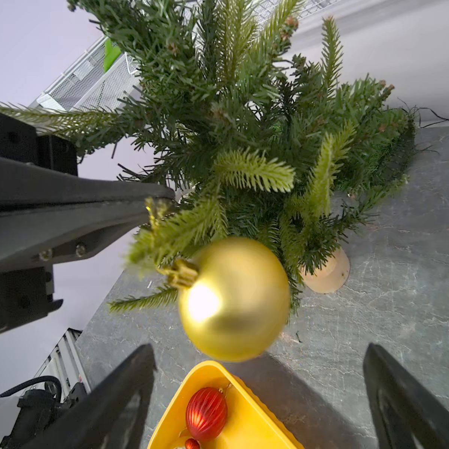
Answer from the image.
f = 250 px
Does aligning the hand with the ribbed red ornament at pixel x=206, y=414 involve moving right? -> nope
What's the hand-relative offset to the yellow tray at pixel x=253, y=429, in cm? -> 0.6 centimetres to the left, 30.1 centimetres down and 12.2 centimetres forward to reach the yellow tray at pixel x=253, y=429.
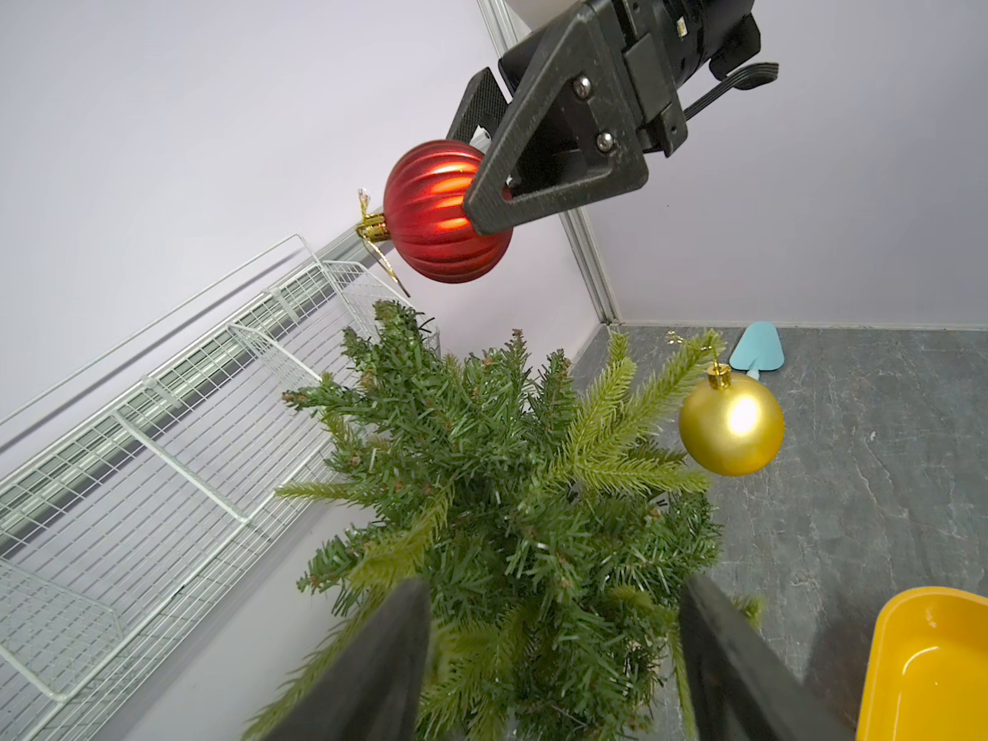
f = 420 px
Does aligning the hand with the matte gold bauble at pixel x=732, y=415 involve moving right? -> yep
What's the hand-relative offset to the red bauble at pixel x=443, y=251, in cm? -> 4.1 centimetres to the left, 5.1 centimetres up and 10.7 centimetres forward to reach the red bauble at pixel x=443, y=251.
